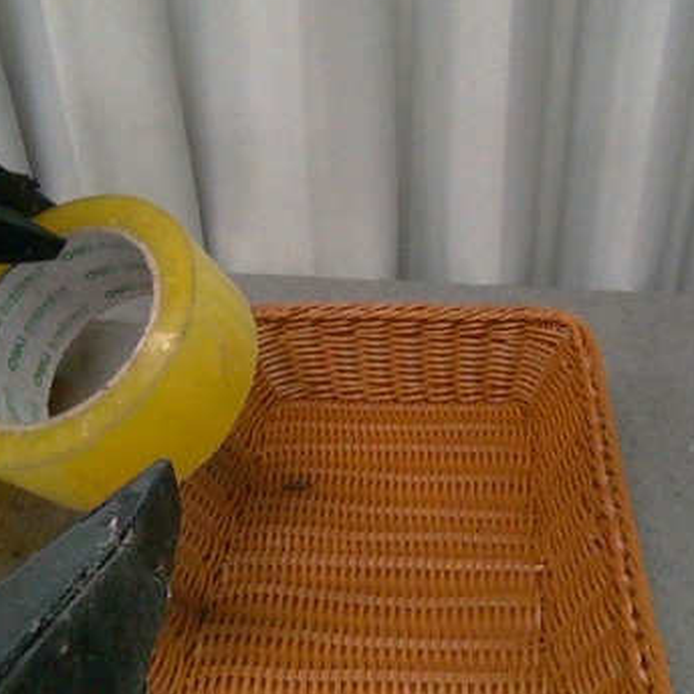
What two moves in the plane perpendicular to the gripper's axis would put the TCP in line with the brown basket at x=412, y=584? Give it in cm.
1.7 centimeters to the left; 26.3 centimeters down.
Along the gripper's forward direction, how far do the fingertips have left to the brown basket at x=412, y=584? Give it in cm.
20.9 centimeters.
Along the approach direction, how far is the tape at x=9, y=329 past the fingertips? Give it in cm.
19.0 centimeters.
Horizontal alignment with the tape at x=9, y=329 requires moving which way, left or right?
Left.
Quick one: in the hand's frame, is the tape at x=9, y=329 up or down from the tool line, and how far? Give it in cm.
9.8 centimeters down.
